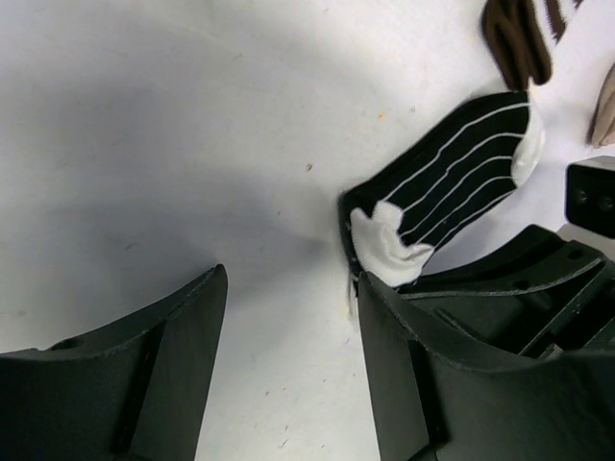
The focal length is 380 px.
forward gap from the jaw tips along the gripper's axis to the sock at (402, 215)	0.05 m.
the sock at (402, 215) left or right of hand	Right.
